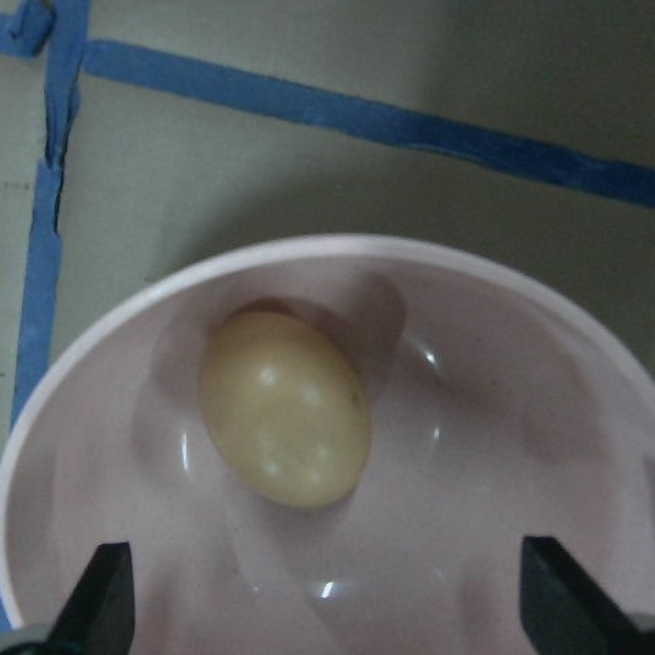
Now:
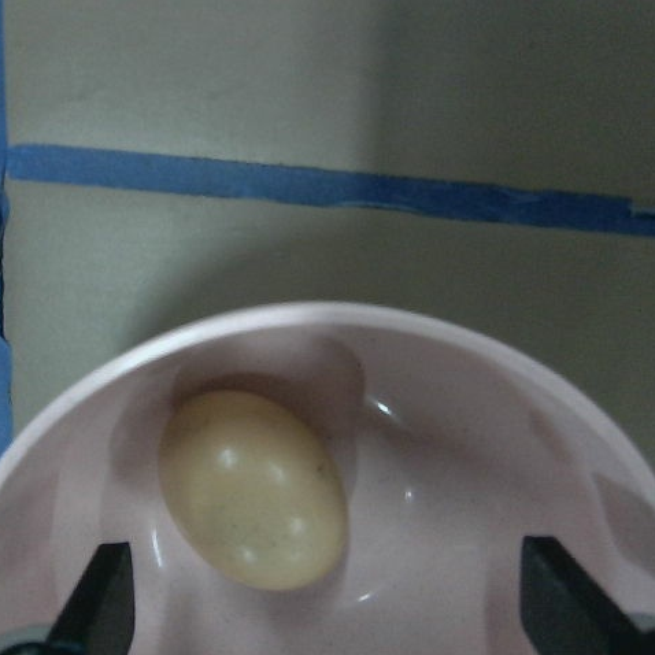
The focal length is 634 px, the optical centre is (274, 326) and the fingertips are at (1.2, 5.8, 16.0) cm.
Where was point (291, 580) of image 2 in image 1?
[310, 497]
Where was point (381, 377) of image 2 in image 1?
[423, 320]
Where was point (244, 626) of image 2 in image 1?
[252, 536]
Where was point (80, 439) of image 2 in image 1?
[124, 349]
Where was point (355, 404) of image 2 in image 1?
[392, 343]
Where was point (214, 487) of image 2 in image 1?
[249, 402]
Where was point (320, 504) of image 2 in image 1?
[347, 430]
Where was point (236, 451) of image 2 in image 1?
[274, 372]
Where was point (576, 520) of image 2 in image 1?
[591, 478]
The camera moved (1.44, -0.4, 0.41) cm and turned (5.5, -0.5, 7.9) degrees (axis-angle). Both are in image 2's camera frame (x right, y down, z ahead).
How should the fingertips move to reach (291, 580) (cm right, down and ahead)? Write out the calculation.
In image 1: (310, 497)
Lens distortion: small
Without the rotation = (310, 497) rotated by (-5.5, 0.5, -7.9) degrees = (345, 557)
Shift in x = 345 - 291 = 54 px
Pixels from centre = 345 - 274 = 71 px
Depth = (focal length * move right - pixels from centre * move ahead) / shift = (634 * 1.44 - 71 * 0.41) / 54 = (912.96 - 29.11) / 54 = 883.85 / 54 = 16.4 cm
Right of the camera = (x - centre x) * depth / focal length = (291 - 274) * 16.4 / 634 = 0.4 cm
Down from the camera = (y - centre y) * depth / focal length = (580 - 326) * 16.4 / 634 = 6.6 cm
Offset = (right, down, depth) - fingertips = (0.4, 6.6, 16.4) - (1.2, 5.8, 16.0) = (-0.8, 0.8, 0.4) cm
Between the fingers? yes
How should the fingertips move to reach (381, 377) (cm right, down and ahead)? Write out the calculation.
In image 1: (423, 320)
Lens distortion: small
Without the rotation = (423, 320) rotated by (-5.5, 0.5, -7.9) degrees = (431, 360)
Shift in x = 431 - 381 = 50 px
Pixels from centre = 431 - 274 = 157 px
Depth = (focal length * move right - pixels from centre * move ahead) / shift = (634 * 1.44 - 157 * 0.41) / 50 = (912.96 - 64.37) / 50 = 848.59 / 50 = 17.0 cm
Right of the camera = (x - centre x) * depth / focal length = (381 - 274) * 17.0 / 634 = 2.9 cm
Down from the camera = (y - centre y) * depth / focal length = (377 - 326) * 17.0 / 634 = 1.4 cm
Offset = (right, down, depth) - fingertips = (2.9, 1.4, 17.0) - (1.2, 5.8, 16.0) = (1.7, -4.4, 1.0) cm
Between the fingers? no
